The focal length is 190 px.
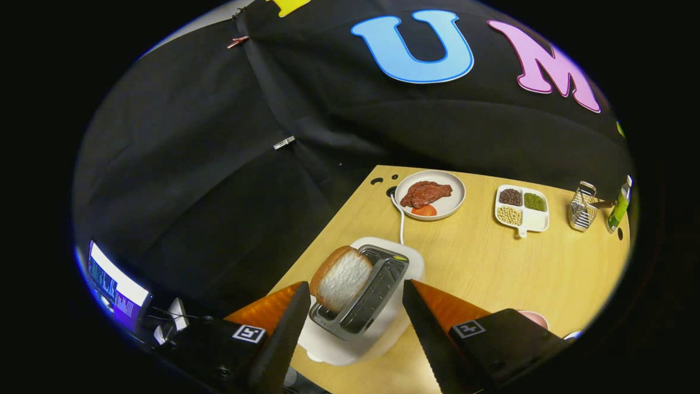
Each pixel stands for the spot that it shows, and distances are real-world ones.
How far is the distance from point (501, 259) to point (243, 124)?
1.031m

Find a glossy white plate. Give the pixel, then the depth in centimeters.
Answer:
(456, 194), 50.3 centimeters

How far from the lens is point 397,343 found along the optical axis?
25.8 cm

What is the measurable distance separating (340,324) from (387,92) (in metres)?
0.689

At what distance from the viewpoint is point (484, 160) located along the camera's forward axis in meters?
0.527

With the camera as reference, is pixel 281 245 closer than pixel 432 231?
No

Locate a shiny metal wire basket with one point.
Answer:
(582, 207)

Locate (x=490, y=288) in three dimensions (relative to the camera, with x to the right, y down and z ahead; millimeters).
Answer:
(282, 205, 272)

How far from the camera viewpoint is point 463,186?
1.638 feet

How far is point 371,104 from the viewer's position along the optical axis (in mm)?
615

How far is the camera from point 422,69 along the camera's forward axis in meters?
0.423

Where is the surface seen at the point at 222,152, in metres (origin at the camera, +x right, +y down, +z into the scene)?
(-0.531, -0.219, 0.670)

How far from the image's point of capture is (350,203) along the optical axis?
2.207ft

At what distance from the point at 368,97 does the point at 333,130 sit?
0.268 meters

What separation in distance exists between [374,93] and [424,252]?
0.583 meters

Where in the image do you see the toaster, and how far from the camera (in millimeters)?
[363, 301], 200 millimeters

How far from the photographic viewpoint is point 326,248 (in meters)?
0.542

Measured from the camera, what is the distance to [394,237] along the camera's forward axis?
0.483 metres

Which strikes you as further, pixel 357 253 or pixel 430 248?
pixel 430 248

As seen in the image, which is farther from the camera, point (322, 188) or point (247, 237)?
point (322, 188)

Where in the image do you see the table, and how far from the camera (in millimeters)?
(506, 266), 289 millimeters
